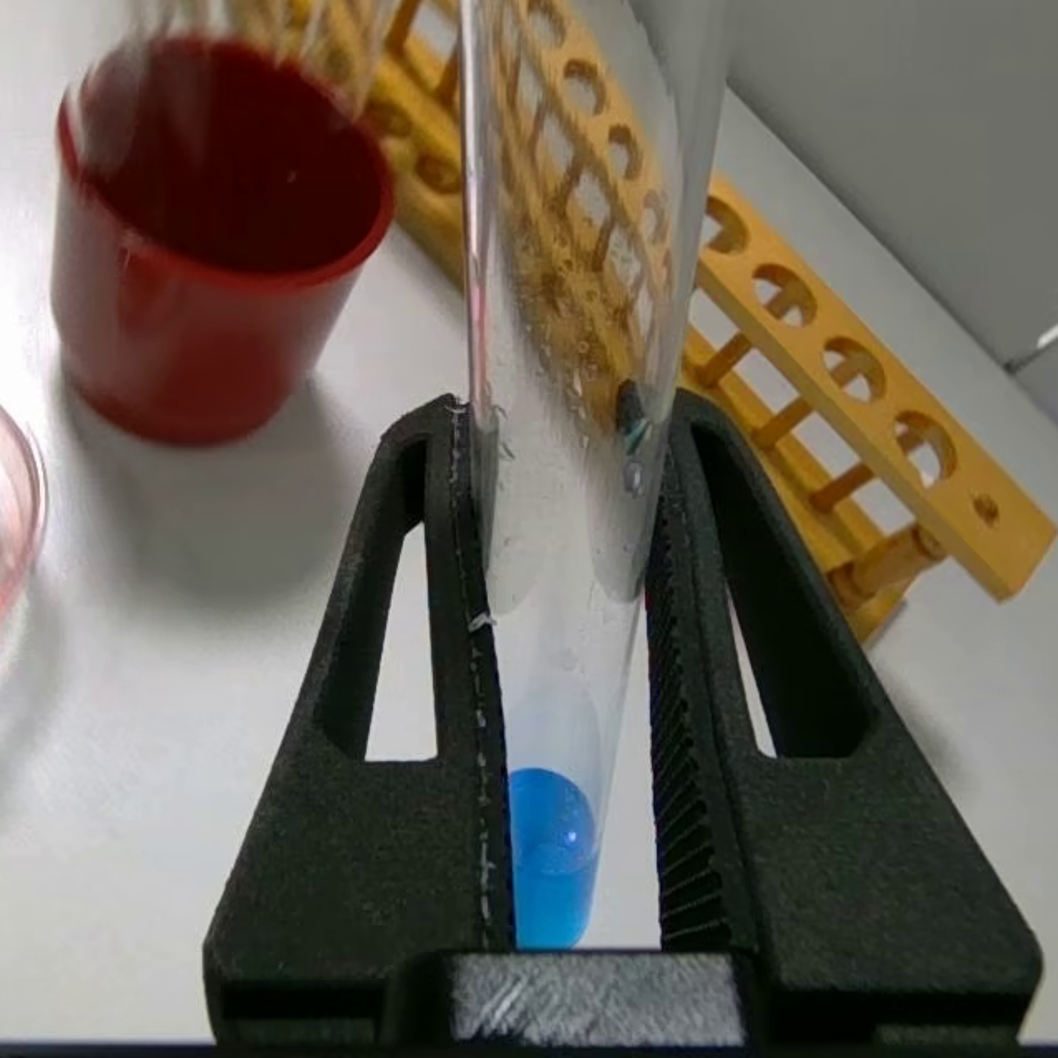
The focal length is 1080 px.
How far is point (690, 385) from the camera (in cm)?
39.2
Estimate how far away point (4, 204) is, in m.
0.332
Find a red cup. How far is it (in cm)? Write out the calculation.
Position in the image: (228, 184)
Opposite edges: (214, 441), (230, 42)
Size in pixels = sqrt((230 - 214)^2 + (441 - 42)^2) = 399 px
Physical size ≈ 10.7 cm
Distance = focal length * physical size / size in pixels = 1080 * 10.7 / 399 = 29.0 cm
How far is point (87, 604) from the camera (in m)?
0.286
